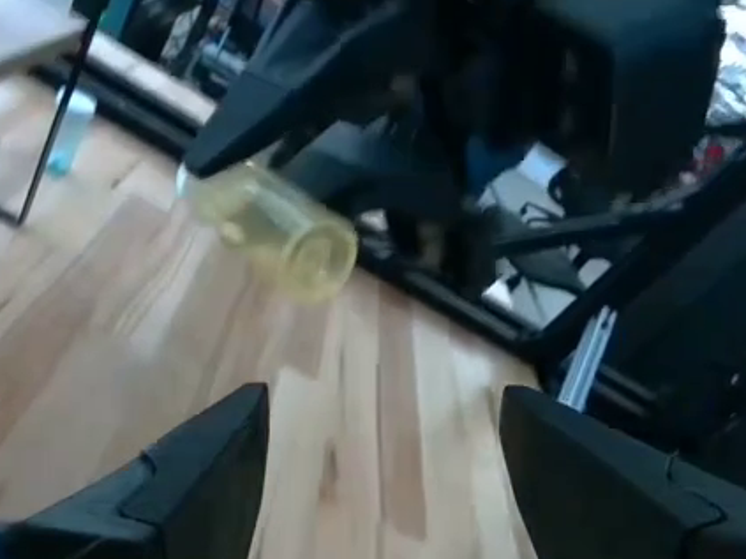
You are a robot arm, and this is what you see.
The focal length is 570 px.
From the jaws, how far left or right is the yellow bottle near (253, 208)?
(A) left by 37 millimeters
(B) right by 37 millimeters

A

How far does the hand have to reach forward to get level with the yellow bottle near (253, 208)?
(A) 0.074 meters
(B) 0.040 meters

A

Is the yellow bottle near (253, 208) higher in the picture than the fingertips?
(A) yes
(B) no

A

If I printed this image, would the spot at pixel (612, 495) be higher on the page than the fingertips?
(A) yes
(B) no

B

